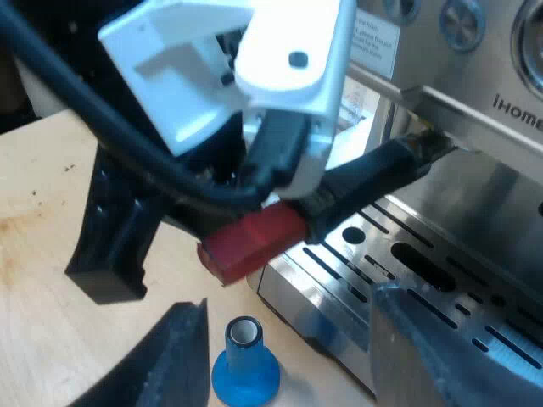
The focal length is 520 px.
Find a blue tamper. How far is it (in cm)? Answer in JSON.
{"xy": [246, 369], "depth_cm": 35.5}
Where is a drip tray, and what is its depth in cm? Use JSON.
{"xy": [317, 286], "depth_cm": 38.5}
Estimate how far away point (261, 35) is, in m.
0.16
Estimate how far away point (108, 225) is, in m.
0.18
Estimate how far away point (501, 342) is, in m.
0.35
